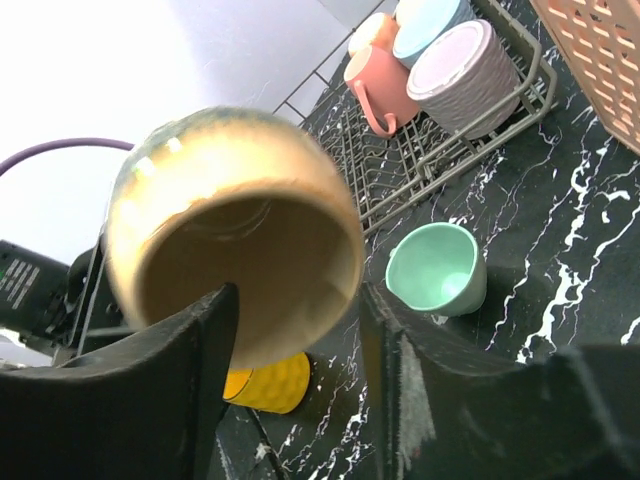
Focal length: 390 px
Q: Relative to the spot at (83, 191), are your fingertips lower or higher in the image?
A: The fingertips are lower in the image.
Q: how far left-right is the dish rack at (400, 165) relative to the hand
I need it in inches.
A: Around 4.9 inches right.
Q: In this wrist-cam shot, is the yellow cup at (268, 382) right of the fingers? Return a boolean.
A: false
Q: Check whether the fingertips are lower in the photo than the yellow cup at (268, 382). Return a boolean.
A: False.
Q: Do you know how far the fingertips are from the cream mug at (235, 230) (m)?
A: About 0.067 meters straight-line.
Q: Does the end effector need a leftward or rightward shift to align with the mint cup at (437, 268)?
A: Should be right.
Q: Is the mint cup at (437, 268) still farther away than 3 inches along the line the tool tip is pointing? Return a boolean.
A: true
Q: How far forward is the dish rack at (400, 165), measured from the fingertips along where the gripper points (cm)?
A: Roughly 35.1 centimeters.
